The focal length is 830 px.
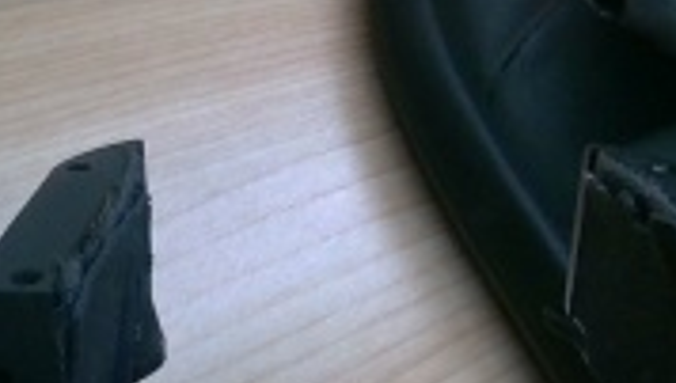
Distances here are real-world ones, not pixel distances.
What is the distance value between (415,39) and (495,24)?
2.4 cm

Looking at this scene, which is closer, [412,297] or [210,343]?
[210,343]

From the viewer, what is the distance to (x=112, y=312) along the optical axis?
86 millimetres

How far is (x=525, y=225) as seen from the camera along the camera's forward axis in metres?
0.166

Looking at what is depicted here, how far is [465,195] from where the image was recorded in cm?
17.3

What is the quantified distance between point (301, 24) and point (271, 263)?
6.1 centimetres

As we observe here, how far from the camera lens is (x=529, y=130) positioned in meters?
0.185

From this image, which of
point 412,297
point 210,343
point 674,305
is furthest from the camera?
point 412,297

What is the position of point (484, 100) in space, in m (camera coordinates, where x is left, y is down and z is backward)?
(-0.031, -0.020, -0.180)

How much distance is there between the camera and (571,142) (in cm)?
19.0

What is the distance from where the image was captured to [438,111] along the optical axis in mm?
177

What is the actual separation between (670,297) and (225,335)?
0.090 m

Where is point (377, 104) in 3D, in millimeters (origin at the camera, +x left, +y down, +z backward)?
(-9, -20, -194)

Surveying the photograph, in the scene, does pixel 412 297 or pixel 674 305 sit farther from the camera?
pixel 412 297

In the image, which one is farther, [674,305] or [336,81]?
[336,81]

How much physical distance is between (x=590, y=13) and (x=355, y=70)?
0.063m

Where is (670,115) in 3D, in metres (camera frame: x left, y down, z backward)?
(-0.080, -0.018, -0.206)

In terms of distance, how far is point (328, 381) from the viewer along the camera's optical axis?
0.530 feet

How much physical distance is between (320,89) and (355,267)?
0.043 meters

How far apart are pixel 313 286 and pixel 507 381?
0.046 metres

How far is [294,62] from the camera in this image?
0.190 m

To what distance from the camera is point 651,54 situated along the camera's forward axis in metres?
0.212

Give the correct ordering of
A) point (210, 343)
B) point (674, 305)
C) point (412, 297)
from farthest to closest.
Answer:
point (412, 297), point (210, 343), point (674, 305)
